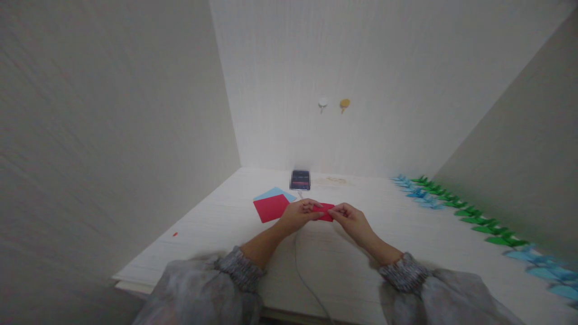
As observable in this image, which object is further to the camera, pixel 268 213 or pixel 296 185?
pixel 296 185

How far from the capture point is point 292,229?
0.951ft

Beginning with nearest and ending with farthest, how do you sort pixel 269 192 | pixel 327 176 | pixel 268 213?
pixel 268 213
pixel 269 192
pixel 327 176

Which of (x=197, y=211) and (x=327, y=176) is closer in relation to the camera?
(x=197, y=211)

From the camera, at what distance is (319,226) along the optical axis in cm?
35.6

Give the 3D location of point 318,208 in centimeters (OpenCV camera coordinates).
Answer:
(7.0, 15.3, 34.2)

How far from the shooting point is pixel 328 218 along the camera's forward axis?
13.04 inches

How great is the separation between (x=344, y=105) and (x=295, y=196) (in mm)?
434

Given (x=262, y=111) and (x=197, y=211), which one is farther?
(x=262, y=111)

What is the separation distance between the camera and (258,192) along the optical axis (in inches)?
19.48

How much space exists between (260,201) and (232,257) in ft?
0.725

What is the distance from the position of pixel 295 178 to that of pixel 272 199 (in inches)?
6.19

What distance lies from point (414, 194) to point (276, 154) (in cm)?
56.4

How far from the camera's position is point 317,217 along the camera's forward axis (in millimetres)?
327

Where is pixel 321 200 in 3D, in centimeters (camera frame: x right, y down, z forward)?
(10.5, 17.2, 47.1)

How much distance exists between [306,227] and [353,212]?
0.132 m

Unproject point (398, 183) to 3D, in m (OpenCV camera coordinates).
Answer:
(0.447, 0.119, 0.578)

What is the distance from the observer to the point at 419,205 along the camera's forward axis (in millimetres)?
459

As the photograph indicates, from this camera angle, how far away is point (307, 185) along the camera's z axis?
1.758 ft

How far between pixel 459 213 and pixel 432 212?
7.6cm

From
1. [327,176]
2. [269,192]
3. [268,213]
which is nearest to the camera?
[268,213]

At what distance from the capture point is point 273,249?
0.270 metres

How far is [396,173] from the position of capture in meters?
0.615
